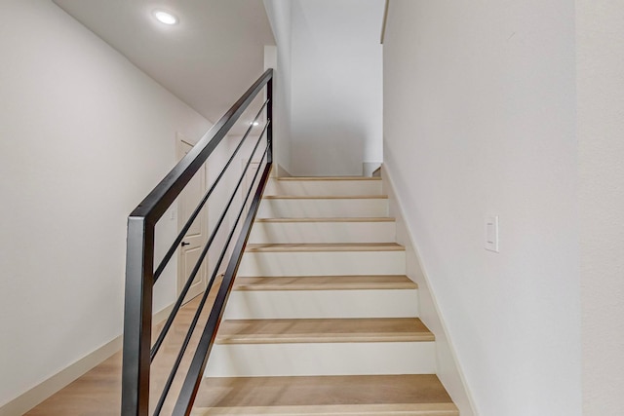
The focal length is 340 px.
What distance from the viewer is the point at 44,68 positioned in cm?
199

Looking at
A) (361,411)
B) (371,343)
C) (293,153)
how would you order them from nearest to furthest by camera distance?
(361,411), (371,343), (293,153)

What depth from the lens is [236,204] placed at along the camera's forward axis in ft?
17.3

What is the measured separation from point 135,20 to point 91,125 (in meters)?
0.77

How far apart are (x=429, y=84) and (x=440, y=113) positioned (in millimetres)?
221

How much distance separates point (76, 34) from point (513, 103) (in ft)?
8.61

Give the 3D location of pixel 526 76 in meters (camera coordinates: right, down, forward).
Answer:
(0.50, -0.30, 0.79)

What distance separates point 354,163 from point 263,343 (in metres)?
3.17

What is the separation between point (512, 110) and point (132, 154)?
2.92 metres

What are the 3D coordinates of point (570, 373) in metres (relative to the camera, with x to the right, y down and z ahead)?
(0.51, 0.33, 0.68)

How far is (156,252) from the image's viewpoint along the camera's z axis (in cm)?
340

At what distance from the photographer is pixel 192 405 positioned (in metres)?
1.21

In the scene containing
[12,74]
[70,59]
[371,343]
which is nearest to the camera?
[371,343]

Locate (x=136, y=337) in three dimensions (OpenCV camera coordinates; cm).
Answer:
(-41, 30, 79)

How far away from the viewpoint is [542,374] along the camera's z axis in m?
0.77

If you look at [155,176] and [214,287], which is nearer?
[155,176]

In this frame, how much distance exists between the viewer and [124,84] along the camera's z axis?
9.17 ft

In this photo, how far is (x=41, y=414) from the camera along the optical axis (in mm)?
1816

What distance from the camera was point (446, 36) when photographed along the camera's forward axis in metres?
1.30

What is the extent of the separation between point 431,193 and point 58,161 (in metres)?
2.19

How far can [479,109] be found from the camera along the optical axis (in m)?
1.03

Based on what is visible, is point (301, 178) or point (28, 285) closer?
point (28, 285)
